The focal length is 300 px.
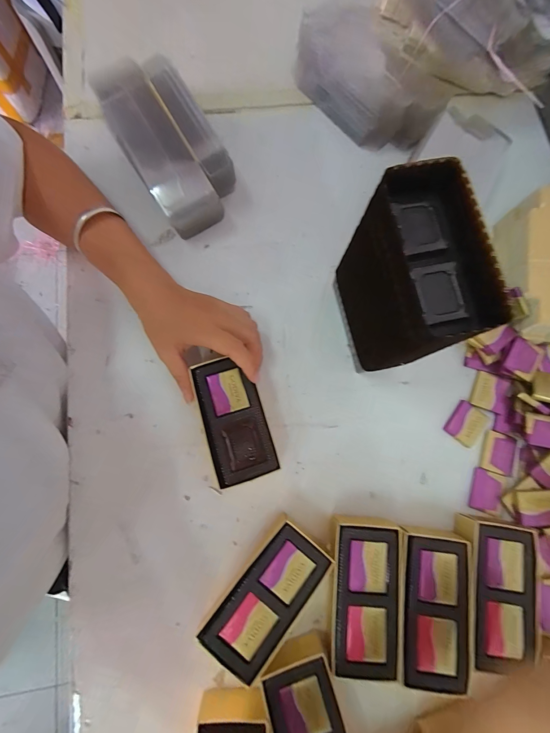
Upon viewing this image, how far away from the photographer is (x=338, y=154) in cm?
39.1

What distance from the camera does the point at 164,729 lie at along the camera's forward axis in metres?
0.25

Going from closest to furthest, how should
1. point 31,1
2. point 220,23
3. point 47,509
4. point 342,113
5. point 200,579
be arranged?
1. point 47,509
2. point 200,579
3. point 342,113
4. point 220,23
5. point 31,1

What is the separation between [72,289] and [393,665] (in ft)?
1.51

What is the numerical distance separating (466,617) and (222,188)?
1.532 ft

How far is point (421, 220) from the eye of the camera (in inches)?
8.27

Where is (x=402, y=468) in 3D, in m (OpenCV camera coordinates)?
(0.129, 0.103, 0.305)

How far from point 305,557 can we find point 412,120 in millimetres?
473

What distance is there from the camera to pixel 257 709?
0.783 ft

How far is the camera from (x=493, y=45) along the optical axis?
32.6 cm

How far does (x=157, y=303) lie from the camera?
0.28 meters

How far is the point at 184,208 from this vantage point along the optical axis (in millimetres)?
304

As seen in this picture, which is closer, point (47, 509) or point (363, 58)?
point (47, 509)

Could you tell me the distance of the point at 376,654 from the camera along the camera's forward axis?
24.4 cm

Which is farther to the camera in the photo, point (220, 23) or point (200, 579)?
point (220, 23)

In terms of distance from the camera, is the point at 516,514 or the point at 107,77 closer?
the point at 516,514

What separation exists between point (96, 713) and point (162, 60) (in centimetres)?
62.8

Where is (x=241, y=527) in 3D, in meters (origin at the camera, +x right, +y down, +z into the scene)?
(-0.032, 0.153, 0.286)

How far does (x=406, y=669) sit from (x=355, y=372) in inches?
9.94

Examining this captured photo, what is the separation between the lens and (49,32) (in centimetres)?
79.4

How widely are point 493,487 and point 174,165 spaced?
46.3cm

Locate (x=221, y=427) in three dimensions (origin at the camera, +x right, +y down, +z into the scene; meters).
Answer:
(-0.050, 0.056, 0.278)

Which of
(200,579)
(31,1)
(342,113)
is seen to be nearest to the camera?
(200,579)
